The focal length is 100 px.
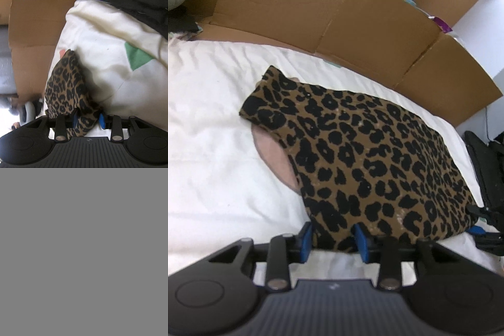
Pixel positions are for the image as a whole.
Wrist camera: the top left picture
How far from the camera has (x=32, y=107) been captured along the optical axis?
66.5 centimetres

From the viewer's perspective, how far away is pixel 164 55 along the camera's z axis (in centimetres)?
6.7

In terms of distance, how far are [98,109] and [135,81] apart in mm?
61

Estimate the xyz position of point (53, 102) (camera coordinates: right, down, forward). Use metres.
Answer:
(-0.079, 0.047, 0.237)

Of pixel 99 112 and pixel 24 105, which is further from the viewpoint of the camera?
pixel 24 105

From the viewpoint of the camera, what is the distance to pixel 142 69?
0.089 m

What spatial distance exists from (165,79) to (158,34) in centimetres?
4.8

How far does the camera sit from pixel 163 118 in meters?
0.066

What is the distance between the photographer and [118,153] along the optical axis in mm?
41

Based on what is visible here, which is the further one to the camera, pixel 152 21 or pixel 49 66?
pixel 49 66

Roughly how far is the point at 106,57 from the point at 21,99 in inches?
31.35

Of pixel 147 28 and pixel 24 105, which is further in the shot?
pixel 24 105

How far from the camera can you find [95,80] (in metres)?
0.156

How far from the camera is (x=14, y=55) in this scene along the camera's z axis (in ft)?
1.032

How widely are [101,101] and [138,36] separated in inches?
4.15

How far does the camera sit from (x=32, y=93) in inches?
27.05

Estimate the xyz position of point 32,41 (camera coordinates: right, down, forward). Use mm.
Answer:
(-188, -152, 285)

